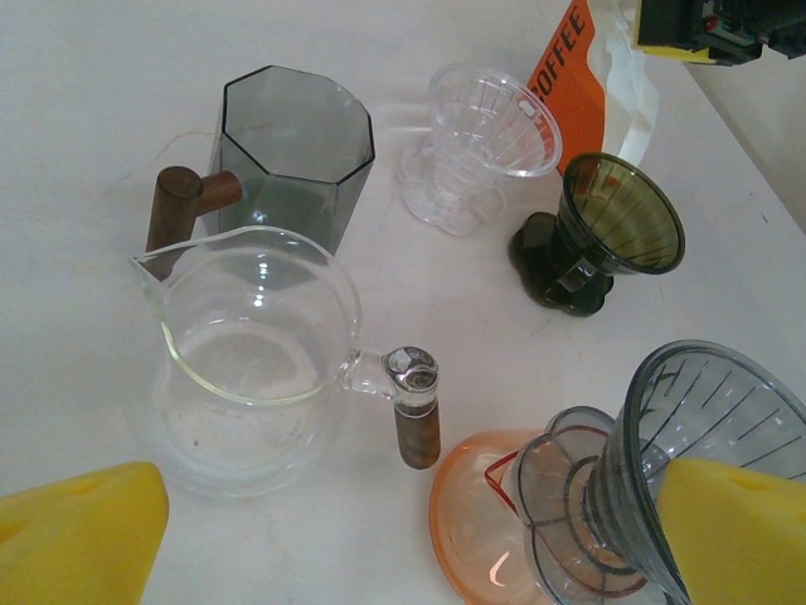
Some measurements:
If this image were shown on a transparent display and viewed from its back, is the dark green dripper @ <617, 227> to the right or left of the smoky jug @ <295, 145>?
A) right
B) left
B
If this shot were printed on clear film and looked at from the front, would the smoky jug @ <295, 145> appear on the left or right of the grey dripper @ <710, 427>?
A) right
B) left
B
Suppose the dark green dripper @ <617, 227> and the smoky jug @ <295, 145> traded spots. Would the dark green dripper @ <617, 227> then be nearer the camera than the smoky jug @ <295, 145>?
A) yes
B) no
A
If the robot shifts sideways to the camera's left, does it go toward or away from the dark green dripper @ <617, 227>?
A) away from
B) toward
A
